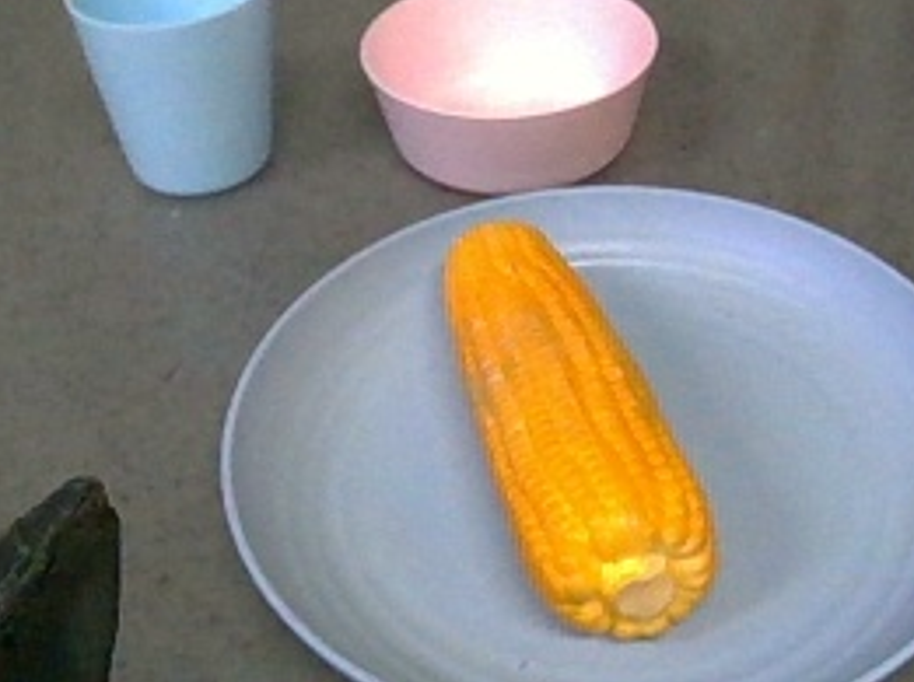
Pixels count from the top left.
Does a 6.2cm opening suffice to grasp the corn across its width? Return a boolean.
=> True
